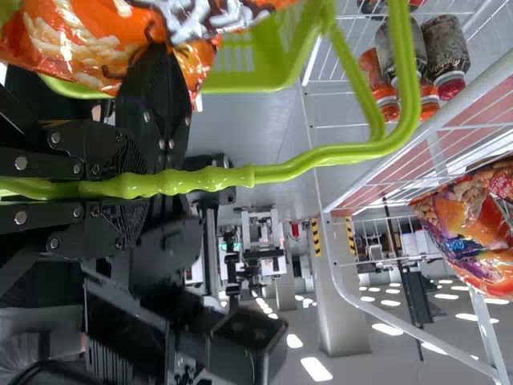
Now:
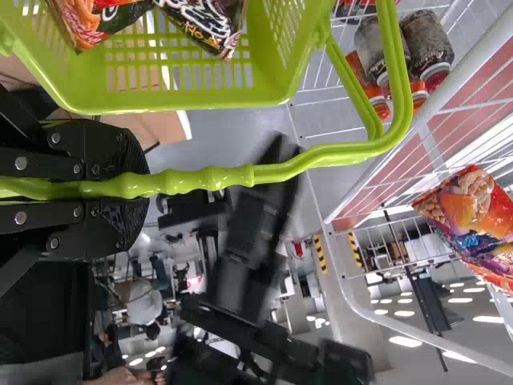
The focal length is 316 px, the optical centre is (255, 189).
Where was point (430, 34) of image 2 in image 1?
[450, 40]
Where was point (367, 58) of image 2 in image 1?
[385, 57]
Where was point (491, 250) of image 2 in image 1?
[475, 255]
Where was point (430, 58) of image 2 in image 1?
[445, 65]
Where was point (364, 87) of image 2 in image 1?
[377, 86]
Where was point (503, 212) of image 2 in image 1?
[491, 222]
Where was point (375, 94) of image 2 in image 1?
[388, 94]
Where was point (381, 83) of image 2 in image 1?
[395, 84]
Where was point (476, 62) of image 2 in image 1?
[477, 93]
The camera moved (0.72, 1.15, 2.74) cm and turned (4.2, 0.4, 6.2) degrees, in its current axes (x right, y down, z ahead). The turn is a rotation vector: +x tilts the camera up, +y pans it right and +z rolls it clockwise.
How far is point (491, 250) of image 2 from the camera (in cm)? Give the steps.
In image 1: (475, 255)
Lens distortion: small
With the camera's turn undone = (475, 255) rotated by (-4.2, -0.4, -6.2) degrees = (482, 255)
Shift in x = 482 − 491 = -9 px, too small to triangulate
Estimated depth ≈ 42.4 cm
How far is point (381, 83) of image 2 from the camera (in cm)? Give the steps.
In image 1: (395, 84)
Lens distortion: small
With the camera's turn undone = (395, 84) rotated by (-4.2, -0.4, -6.2) degrees = (379, 96)
Shift in y = 96 − 83 = 13 px
Pixels from centre = 96 − 189 = -93 px
Depth = (focal length × move down − pixels from centre × move ahead) / shift = (316 × 1.15 − (-93) × 2.74) / 13 = (363.4 − (-254.82)) / 13 = 618.22 / 13 = 47.6 cm
